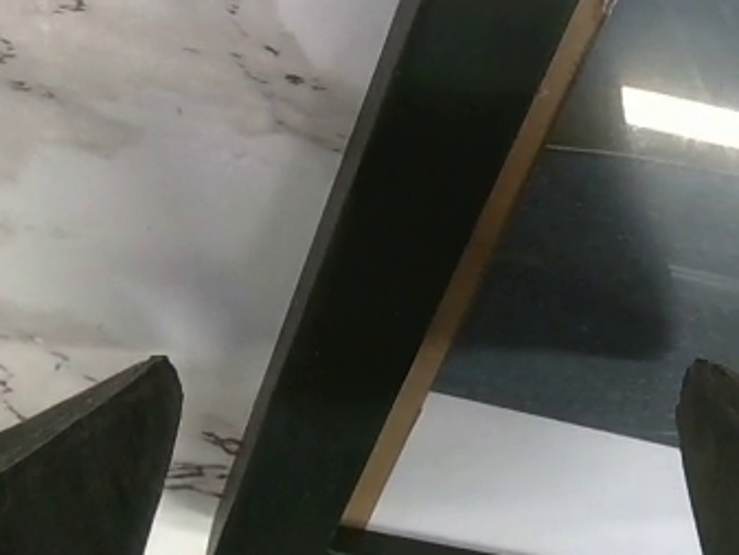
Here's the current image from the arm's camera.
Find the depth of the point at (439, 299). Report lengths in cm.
15.2 centimeters.

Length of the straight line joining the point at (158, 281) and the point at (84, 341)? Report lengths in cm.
2.0 centimeters.

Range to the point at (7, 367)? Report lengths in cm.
16.9 centimeters.

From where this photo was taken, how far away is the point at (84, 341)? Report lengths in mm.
166 millimeters.

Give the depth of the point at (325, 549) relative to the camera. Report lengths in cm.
17.6 centimeters.

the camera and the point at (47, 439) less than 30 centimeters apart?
Yes.

